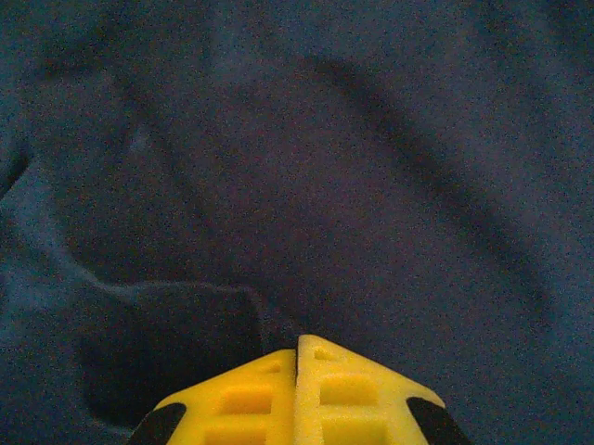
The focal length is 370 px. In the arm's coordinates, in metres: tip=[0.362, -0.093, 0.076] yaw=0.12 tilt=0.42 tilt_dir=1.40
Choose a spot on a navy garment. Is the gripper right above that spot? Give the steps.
Navy garment: at (236, 176)
Spot straight below the gripper: (280, 301)
Error right in the picture ≈ -0.018 m
Error up in the picture ≈ 0.052 m
Picture right, in the arm's axes = (cos(yaw), sin(yaw)) = (cos(0.12), sin(0.12)) = (0.993, 0.120)
Picture up, in the arm's axes = (-sin(yaw), cos(yaw)) = (-0.120, 0.993)
Move = error right · picture right + error up · picture up = -0.018 · (0.993, 0.120) + 0.052 · (-0.120, 0.993) = (-0.024, 0.049) m
Goal = tip + move = (0.362, -0.093) + (-0.024, 0.049) = (0.338, -0.044) m
Length of the move = √((-0.024)² + 0.049²) = 0.055 m
Lined up (within 0.02 m)? 0.055 ≥ 0.02, so no
